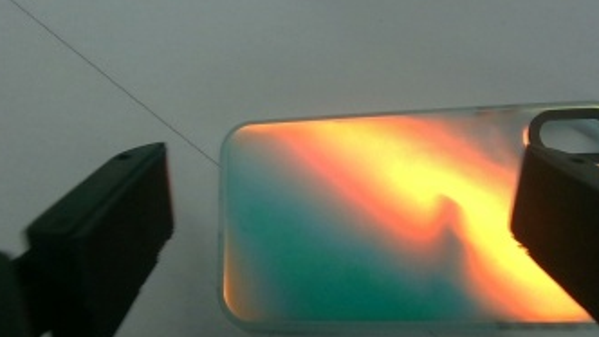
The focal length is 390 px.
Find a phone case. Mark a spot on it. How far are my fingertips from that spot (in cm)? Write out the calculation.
Where the fingertips would meet: at (335, 164), depth ≈ 11.2 cm
Phone case: at (367, 242), depth ≈ 14.2 cm
Ahead = object depth − fingertip depth = 14.2 − 11.2 = 3.0 cm
Right of the fingertips ≈ 1.4 cm
Down from the fingertips ≈ 3.0 cm
Total distance = √(ahead² + right² + down²) = √(3.0² + 1.4² + 3.0²) = 4.5 cm
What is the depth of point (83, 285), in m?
0.062
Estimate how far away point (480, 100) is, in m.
0.153
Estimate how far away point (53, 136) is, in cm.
17.3
